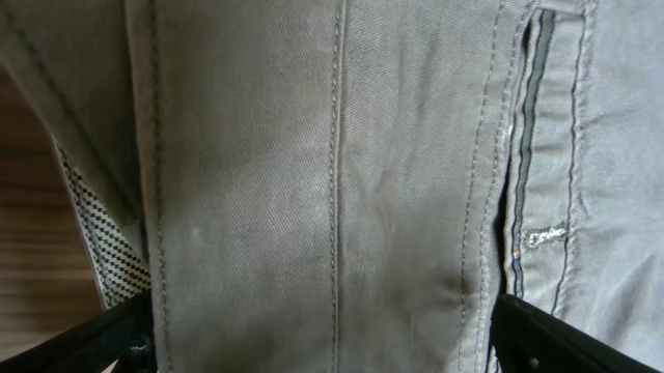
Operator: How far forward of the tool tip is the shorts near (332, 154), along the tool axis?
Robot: 1.6 cm.
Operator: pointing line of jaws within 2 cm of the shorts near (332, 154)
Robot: No.
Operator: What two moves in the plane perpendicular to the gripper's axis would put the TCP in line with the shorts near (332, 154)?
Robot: 0.1 cm right, 4.0 cm up.
